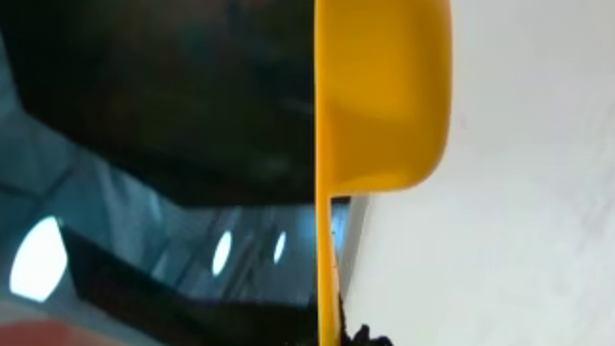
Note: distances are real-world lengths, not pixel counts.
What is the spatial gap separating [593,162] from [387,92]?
0.462m

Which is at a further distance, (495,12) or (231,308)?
(231,308)

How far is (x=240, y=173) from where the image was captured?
2.485 ft

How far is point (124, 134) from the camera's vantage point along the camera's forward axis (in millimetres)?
775

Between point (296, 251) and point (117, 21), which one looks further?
point (296, 251)

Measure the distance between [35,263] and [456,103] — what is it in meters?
0.817

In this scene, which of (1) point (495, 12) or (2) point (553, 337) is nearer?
(1) point (495, 12)

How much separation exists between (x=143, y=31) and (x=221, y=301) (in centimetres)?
45.1

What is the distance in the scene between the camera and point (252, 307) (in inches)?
36.67

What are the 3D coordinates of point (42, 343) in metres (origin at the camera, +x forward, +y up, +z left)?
(1.073, -0.296, 0.458)

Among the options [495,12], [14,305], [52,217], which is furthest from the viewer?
[14,305]

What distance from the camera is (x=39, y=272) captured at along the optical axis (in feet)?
3.514

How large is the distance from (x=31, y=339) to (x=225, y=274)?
42.2 centimetres

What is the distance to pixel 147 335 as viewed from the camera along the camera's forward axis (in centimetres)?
108.8

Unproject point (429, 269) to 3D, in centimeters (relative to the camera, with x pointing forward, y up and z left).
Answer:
(68.1, -10.6, -13.5)

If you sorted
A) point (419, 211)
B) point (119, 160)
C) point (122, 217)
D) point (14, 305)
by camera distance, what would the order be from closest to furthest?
point (419, 211), point (119, 160), point (122, 217), point (14, 305)

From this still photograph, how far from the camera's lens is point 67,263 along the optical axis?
1.022 metres

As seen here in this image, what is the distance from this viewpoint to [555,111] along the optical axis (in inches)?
19.92

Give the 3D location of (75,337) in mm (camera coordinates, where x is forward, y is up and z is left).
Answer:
(1087, -290, 407)

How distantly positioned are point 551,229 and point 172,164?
45.5 centimetres

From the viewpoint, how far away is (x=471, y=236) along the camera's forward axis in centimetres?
62.9

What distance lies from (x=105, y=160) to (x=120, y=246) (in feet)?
0.569

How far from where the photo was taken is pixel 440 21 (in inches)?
5.03
